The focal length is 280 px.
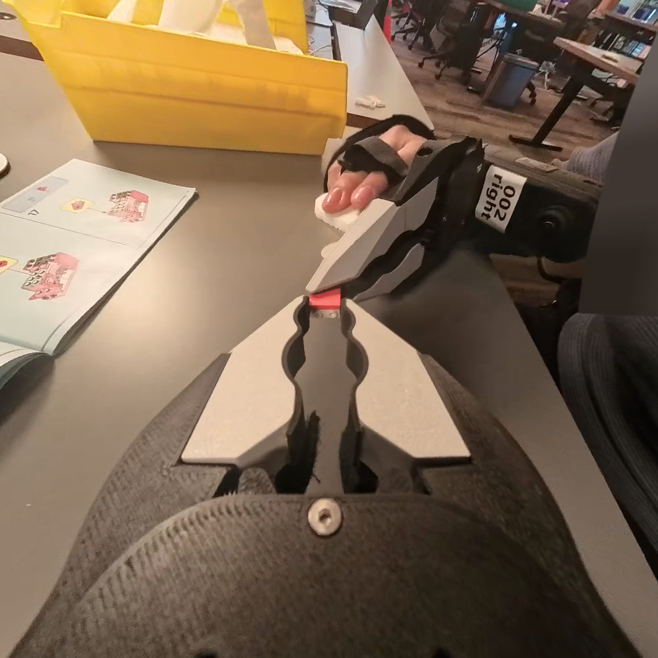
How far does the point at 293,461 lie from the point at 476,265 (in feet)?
0.908

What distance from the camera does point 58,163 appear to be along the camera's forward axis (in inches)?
10.63

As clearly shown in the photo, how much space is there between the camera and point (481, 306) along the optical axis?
26.8cm

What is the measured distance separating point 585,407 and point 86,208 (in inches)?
20.24

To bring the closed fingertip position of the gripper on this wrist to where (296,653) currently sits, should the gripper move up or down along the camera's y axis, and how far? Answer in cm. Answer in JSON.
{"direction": "down", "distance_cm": 5.8}

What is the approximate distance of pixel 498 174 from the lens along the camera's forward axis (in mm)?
190

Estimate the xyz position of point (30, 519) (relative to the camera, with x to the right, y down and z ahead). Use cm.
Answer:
(-13.8, 8.8, 12.7)

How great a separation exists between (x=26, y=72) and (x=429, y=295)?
579mm

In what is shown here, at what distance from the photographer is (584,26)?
133.51 inches

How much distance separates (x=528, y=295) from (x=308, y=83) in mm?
1439

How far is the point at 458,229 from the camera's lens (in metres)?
0.214

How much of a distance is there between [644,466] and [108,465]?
40.0cm

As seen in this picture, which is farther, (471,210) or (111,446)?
(471,210)

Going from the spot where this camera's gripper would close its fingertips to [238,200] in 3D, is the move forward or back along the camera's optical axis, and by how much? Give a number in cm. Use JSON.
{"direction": "forward", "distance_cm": 13.8}

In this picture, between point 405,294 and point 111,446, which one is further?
point 405,294

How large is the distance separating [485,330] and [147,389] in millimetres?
268

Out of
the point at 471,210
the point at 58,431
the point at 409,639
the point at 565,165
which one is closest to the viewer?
the point at 409,639

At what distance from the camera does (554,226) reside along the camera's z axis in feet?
0.560

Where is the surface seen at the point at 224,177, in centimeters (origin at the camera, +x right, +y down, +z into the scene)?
(-11.7, -16.9, 30.8)

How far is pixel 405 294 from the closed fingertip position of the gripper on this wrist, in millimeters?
129

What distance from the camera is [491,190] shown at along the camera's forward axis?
0.199 metres

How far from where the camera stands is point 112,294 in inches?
7.91

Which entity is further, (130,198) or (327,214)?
(130,198)

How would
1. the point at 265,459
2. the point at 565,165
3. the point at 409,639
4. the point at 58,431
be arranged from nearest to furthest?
1. the point at 409,639
2. the point at 265,459
3. the point at 58,431
4. the point at 565,165

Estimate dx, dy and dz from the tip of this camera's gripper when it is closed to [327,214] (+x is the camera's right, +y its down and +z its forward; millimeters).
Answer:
(-1, -55, 18)

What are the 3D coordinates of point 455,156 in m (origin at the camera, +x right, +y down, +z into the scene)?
(0.075, -0.103, 0.164)

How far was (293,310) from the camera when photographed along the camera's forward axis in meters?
0.119
